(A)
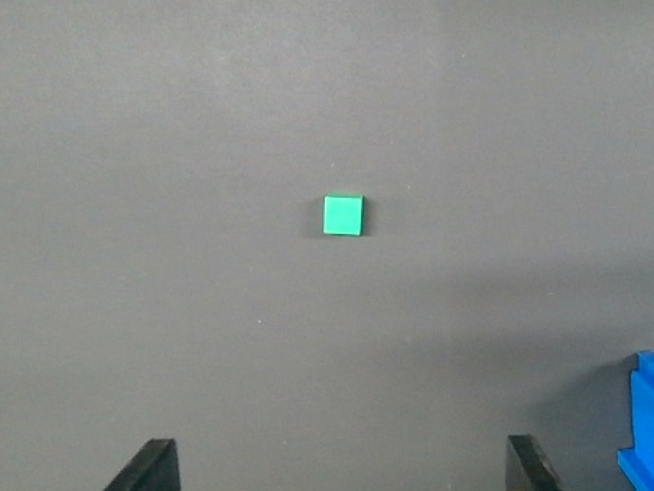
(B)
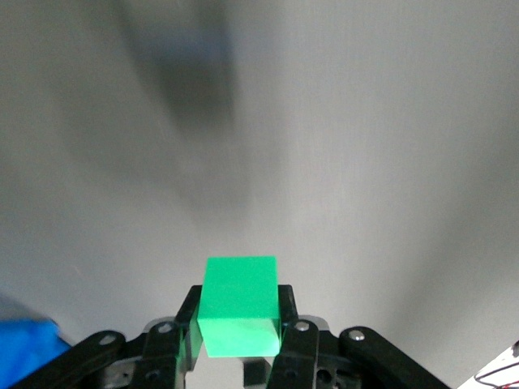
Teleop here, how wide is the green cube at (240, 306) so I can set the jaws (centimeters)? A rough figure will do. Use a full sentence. The real width of the green cube at (240, 306) is roughly 3 cm.
